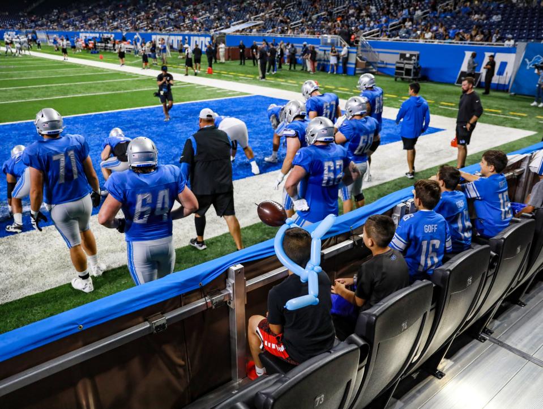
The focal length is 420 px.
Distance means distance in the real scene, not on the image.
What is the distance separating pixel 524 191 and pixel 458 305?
3684 mm

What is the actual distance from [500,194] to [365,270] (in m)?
2.33

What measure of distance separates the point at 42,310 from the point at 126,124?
9104 millimetres

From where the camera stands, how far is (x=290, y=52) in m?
27.1

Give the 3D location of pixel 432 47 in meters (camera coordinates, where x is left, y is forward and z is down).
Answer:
(-8.86, 23.17, -8.60)

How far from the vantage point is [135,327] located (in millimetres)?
2322

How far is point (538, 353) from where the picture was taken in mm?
3744

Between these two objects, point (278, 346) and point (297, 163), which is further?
point (297, 163)

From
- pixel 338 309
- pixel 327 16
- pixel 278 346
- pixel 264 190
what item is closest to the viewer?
pixel 278 346

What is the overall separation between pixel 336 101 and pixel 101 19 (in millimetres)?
66379

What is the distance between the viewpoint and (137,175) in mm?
3752

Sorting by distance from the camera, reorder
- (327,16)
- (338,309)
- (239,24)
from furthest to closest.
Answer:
1. (239,24)
2. (327,16)
3. (338,309)

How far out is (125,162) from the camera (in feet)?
20.8

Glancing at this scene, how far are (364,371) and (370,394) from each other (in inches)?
14.2

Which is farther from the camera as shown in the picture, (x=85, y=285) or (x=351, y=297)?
(x=85, y=285)

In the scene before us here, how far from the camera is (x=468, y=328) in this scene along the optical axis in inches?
160

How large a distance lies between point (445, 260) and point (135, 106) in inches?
553

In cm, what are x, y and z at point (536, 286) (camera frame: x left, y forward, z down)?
(-307, 489, 95)

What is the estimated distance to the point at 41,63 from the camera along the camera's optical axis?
95.7 ft

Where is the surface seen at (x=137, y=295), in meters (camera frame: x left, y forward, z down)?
(0.73, 2.31, 0.50)

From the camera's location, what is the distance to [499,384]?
11.2 feet

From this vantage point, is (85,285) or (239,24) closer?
(85,285)

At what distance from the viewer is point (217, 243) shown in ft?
20.3
